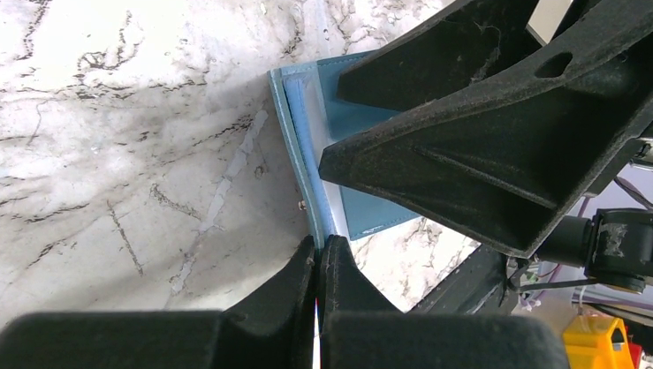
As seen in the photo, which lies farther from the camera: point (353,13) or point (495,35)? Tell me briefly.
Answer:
The farther one is point (353,13).
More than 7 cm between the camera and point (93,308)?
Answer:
Yes
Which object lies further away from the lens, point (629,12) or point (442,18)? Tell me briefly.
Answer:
Point (442,18) is further.
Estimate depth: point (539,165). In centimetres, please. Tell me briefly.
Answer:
Somewhere near 11.8 cm.
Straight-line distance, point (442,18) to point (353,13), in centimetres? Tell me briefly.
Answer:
~6.5 cm
